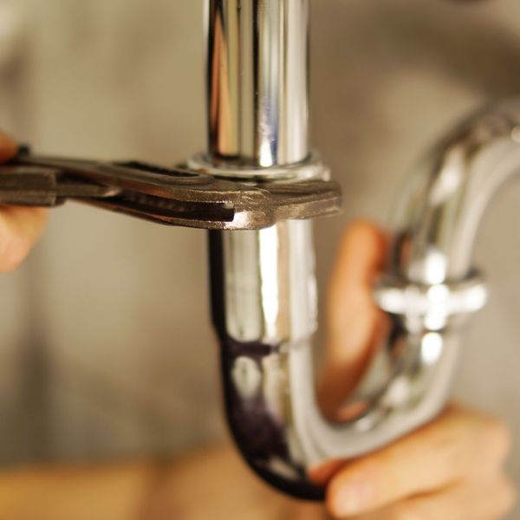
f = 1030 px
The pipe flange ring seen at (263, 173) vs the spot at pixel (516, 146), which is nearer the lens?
The pipe flange ring seen at (263, 173) is nearer the lens.

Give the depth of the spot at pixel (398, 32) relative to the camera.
Roughly 46.6 cm.

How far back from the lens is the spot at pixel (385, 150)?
That's 49.0 cm.

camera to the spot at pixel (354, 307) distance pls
Close to 45.7 cm.

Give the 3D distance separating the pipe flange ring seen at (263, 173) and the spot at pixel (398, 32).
Around 16.4 cm.

